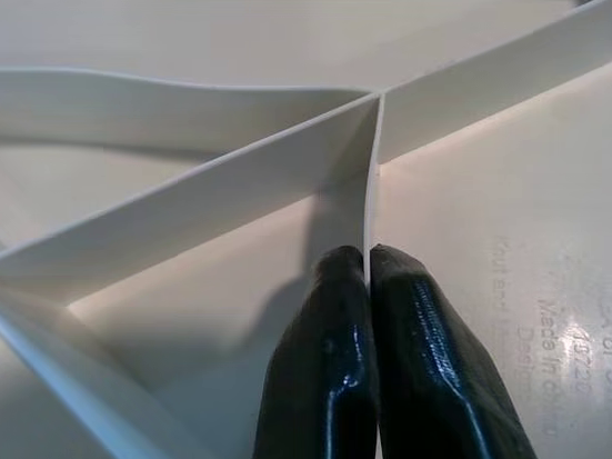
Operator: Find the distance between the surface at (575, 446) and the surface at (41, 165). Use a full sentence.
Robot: The surface at (575, 446) and the surface at (41, 165) sit about 16.5 centimetres from each other.
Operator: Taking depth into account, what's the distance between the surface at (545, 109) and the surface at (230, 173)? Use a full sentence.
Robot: The distance from the surface at (545, 109) to the surface at (230, 173) is 9.8 centimetres.
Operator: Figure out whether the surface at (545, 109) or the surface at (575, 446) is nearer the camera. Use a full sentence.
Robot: When the surface at (575, 446) and the surface at (545, 109) are compared by distance to the camera, the closer is the surface at (575, 446).
